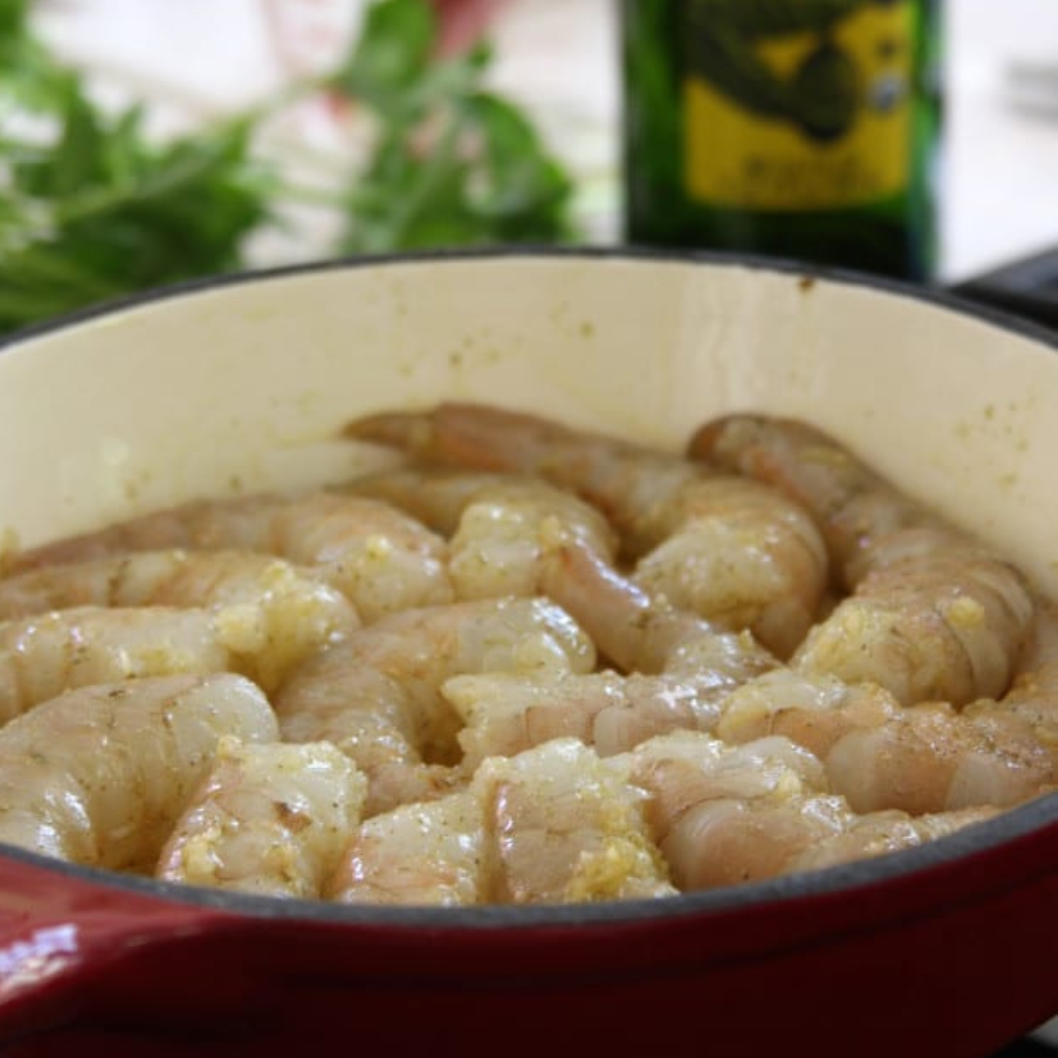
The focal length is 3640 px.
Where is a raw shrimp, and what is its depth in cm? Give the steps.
Position in the image: (648, 512)
Edge pixels: (356, 421), (825, 589)
Span in the image = √((825 − 356)² + (589 − 421)²) = 498 px
True span ≈ 9.7 cm
Depth = focal length × true span / span in the image = 3640 × 9.7 / 498 = 70.9 cm
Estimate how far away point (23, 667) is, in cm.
66.5
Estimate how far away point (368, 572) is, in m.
0.69
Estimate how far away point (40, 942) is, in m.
0.54
